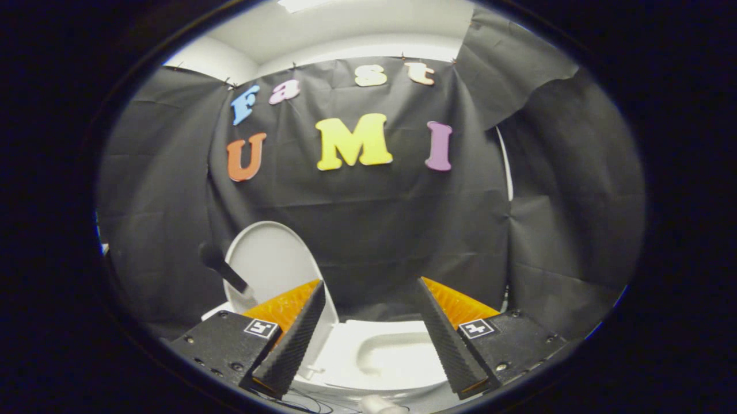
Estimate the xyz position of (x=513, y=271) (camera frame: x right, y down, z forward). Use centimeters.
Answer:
(78.3, 40.2, 75.8)

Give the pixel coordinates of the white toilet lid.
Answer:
(266,260)

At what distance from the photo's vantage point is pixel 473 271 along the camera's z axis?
92.7cm

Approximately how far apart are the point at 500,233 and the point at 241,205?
1564 mm

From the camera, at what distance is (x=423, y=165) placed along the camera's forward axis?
0.934m

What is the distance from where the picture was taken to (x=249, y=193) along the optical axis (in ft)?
3.133

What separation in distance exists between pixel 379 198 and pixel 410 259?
17.13 inches

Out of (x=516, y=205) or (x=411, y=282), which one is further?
(x=411, y=282)

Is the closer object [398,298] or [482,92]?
[482,92]

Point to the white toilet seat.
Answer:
(345, 351)

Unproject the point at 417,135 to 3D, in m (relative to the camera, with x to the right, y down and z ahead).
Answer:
(0.234, -0.458, 0.910)

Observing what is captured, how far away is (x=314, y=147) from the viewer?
0.918 metres

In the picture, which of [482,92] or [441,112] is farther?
[441,112]

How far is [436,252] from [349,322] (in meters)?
0.677

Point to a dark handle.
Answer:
(224, 269)

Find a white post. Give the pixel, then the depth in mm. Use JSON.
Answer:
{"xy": [506, 167], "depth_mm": 750}

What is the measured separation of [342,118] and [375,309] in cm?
132.6

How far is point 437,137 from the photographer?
0.902 metres

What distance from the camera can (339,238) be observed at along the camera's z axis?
0.983 meters

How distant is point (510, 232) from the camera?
0.804 meters

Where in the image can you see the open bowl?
(397,360)

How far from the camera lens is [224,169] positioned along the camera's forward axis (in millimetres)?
920
